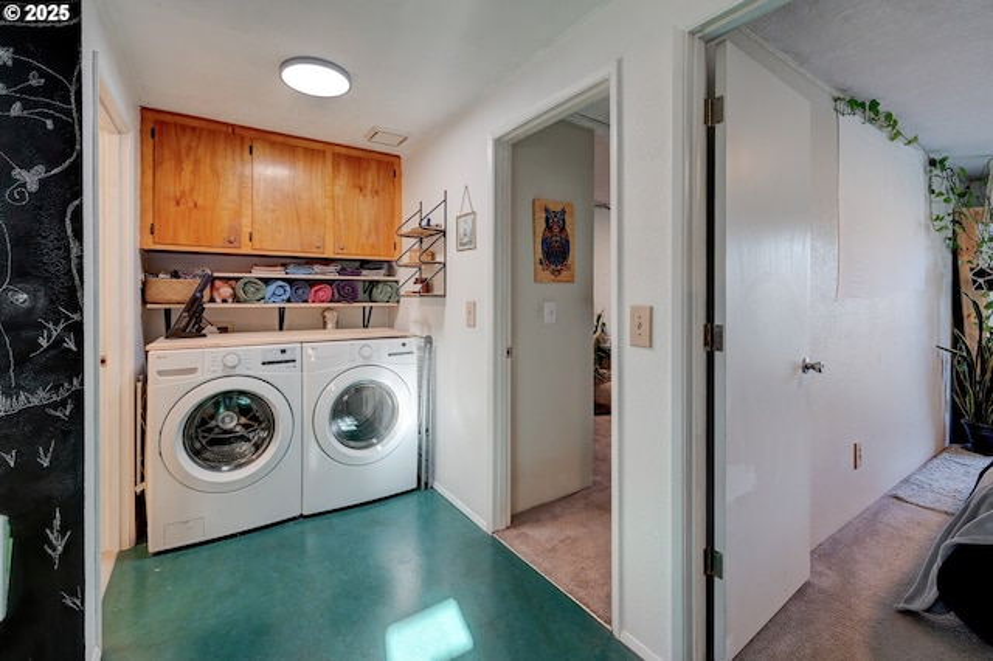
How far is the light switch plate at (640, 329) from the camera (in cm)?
148.1
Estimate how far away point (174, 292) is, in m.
2.512
